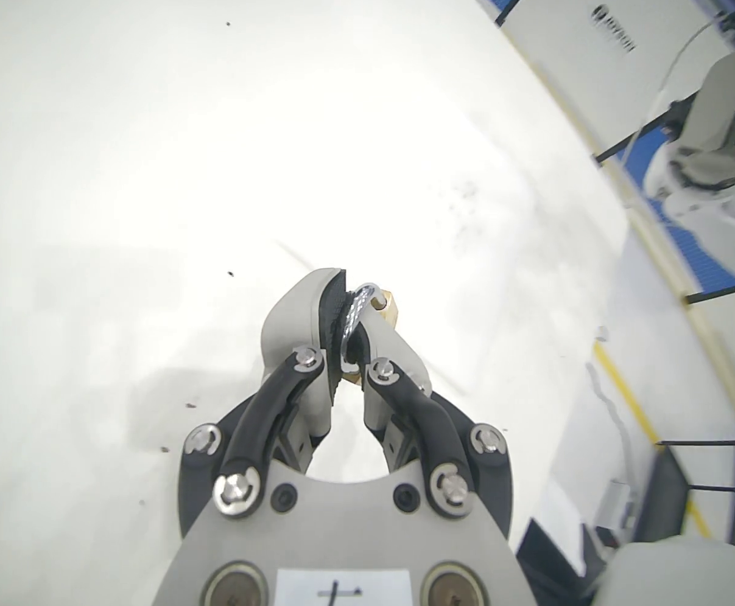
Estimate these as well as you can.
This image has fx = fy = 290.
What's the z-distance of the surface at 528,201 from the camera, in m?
approx. 0.383 m

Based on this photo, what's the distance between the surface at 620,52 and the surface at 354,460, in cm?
approx. 307.7 cm

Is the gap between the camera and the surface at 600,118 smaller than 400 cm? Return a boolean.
true

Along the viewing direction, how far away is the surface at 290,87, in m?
approx. 0.241 m

